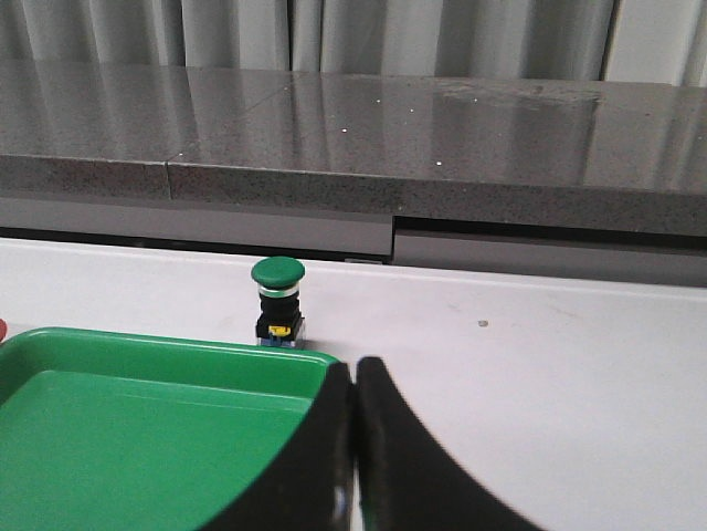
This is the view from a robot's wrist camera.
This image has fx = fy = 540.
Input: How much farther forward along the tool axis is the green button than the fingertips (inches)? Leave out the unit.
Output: 10.2
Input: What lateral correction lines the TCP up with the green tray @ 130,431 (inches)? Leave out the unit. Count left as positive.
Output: 5.7
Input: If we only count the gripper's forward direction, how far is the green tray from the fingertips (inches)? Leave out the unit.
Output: 7.4
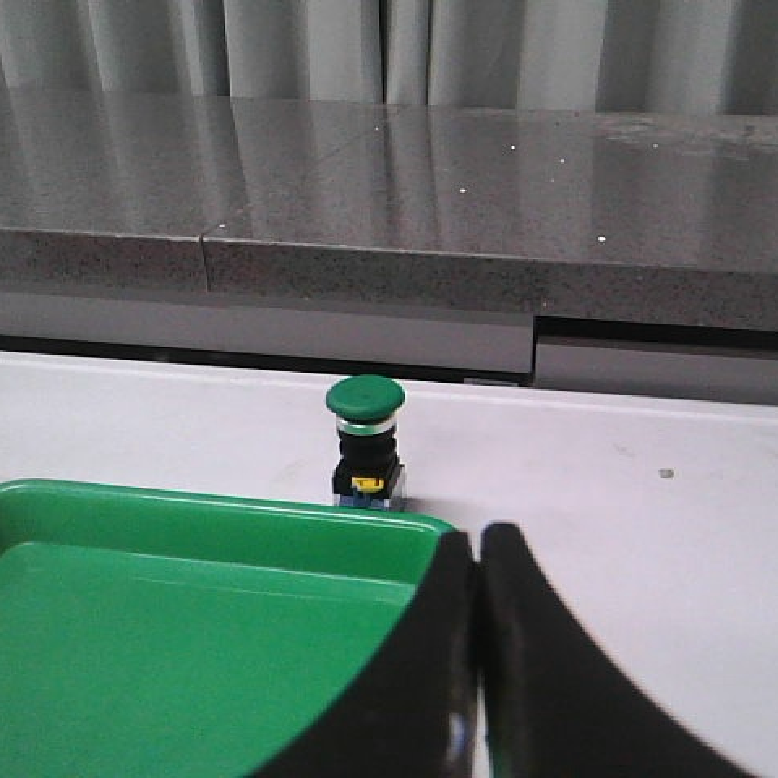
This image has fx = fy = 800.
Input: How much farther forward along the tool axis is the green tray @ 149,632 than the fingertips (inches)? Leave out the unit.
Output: 7.4
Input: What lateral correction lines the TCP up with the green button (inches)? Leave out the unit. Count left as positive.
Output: 2.3
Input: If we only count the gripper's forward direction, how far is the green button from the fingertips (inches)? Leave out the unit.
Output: 10.2
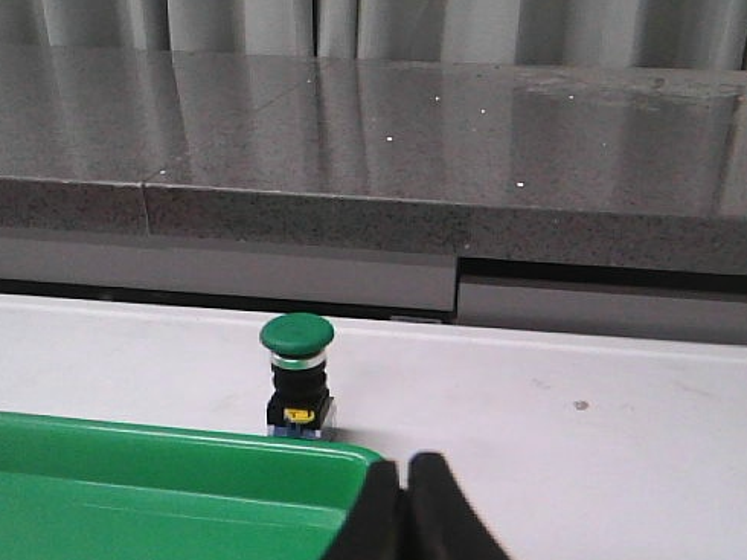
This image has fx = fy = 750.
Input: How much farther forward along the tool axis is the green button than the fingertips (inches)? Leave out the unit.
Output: 10.2
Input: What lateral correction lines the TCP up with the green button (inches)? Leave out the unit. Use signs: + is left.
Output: 2.3
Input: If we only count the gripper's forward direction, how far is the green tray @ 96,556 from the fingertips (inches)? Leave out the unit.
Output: 7.4
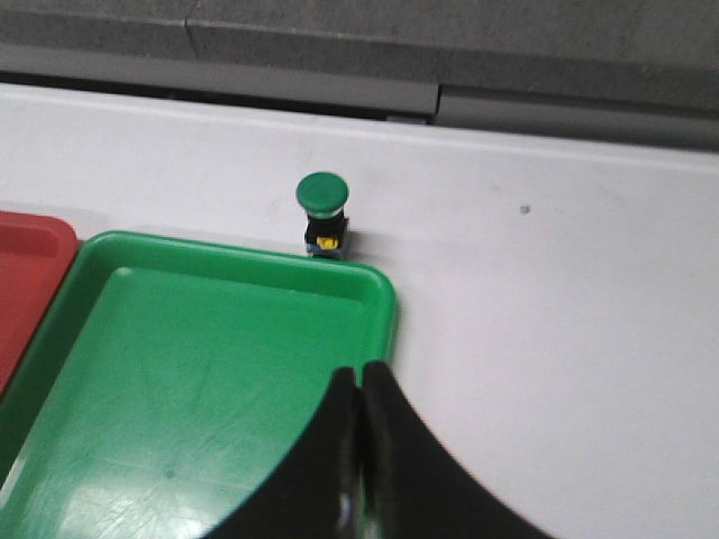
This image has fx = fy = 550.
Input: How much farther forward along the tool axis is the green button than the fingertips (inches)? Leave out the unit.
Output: 11.4
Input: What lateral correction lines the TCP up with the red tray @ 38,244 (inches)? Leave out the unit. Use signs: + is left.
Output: 10.3
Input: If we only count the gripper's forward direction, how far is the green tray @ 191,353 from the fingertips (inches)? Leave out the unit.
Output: 10.2
